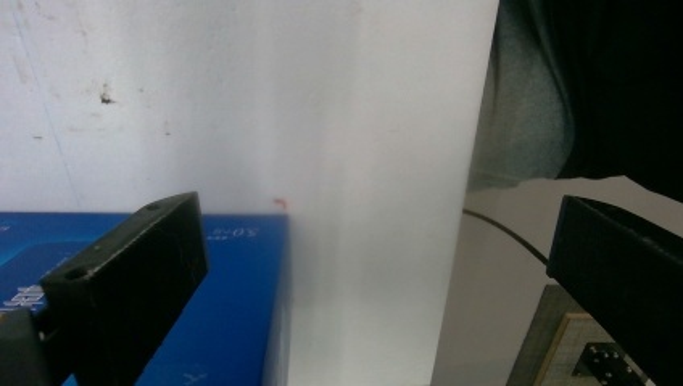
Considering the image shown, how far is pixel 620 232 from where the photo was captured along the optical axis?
0.233 feet

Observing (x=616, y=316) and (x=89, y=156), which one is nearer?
(x=616, y=316)

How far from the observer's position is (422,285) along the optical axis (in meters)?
0.310

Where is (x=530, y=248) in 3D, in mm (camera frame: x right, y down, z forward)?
(559, 163, 1030)

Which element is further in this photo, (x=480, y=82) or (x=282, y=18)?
(x=480, y=82)

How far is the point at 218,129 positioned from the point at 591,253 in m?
0.226

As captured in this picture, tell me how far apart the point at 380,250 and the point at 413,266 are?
3.4 centimetres

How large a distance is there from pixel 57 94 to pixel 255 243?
162 mm

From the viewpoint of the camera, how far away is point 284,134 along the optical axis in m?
0.248

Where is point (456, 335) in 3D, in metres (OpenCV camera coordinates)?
(0.382, 0.474, 1.161)

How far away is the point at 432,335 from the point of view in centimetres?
33.6

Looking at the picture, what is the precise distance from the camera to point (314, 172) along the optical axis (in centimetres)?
26.1

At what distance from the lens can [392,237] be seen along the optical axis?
0.288 m

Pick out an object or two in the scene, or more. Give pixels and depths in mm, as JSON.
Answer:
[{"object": "blue box", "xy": [234, 320], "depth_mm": 174}]

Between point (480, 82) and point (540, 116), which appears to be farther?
point (540, 116)

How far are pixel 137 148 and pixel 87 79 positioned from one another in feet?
0.169

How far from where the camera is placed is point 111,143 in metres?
0.243

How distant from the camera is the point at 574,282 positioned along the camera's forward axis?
8.5 cm
